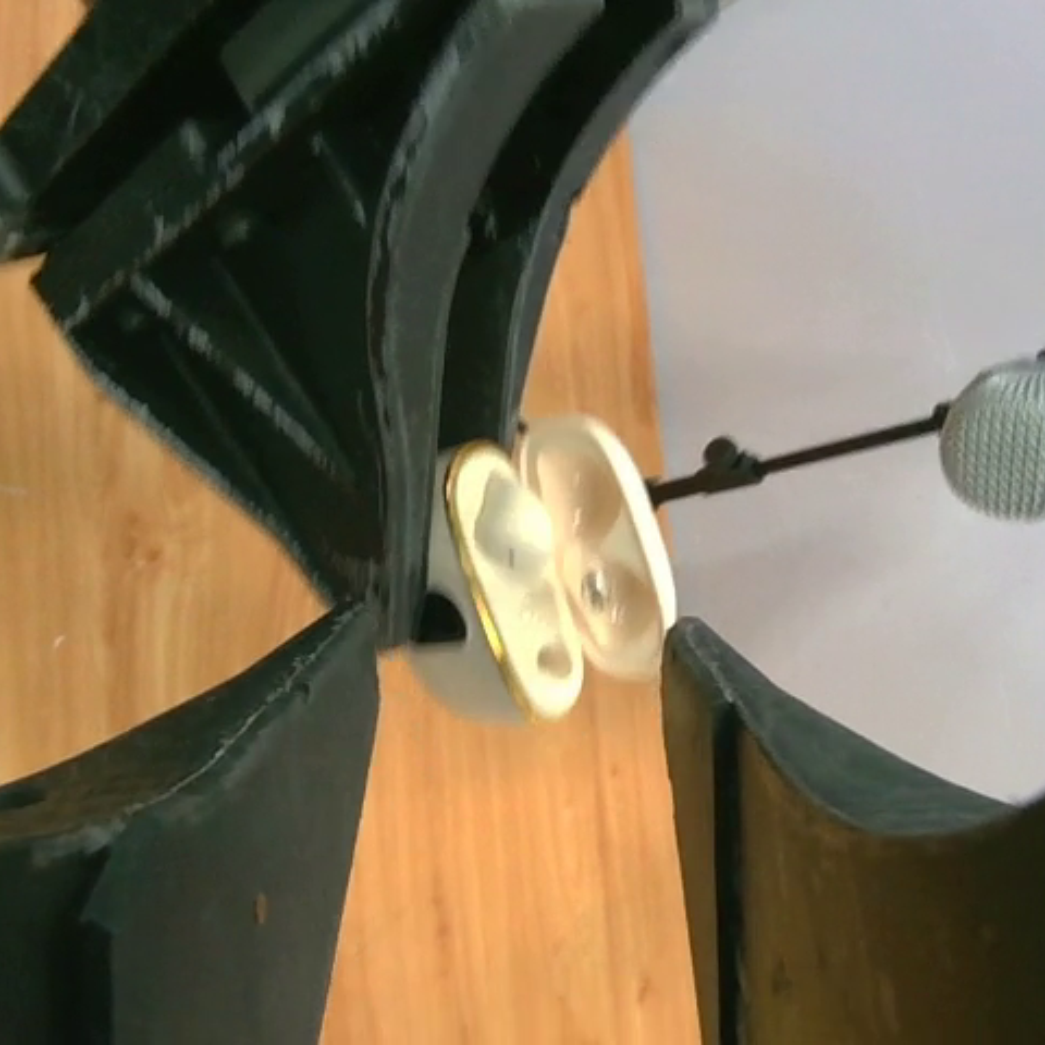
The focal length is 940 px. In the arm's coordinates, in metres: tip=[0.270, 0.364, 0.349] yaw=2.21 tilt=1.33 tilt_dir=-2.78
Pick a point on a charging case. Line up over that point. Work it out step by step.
Charging case: pixel (554, 599)
Going straight down, the gripper lands at: (390, 654)
Error right in the picture ≈ 0.023 m
Error up in the picture ≈ 0.011 m
Picture right, in the arm's axes = (cos(yaw), sin(yaw)) = (cos(2.21), sin(2.21)) = (-0.597, 0.803)
Picture up, in the arm's axes = (-sin(yaw), cos(yaw)) = (-0.803, -0.597)
Move = error right × picture right + error up × picture up = 0.023 × (-0.597, 0.803) + 0.011 × (-0.803, -0.597) = (-0.023, 0.012) m
Target = tip + move = (0.270, 0.364) + (-0.023, 0.012) = (0.247, 0.376) m
Length of the move = √((-0.023)² + 0.012²) = 0.026 m
Already lined up (within 0.02 m)? 0.026 ≥ 0.02, so no
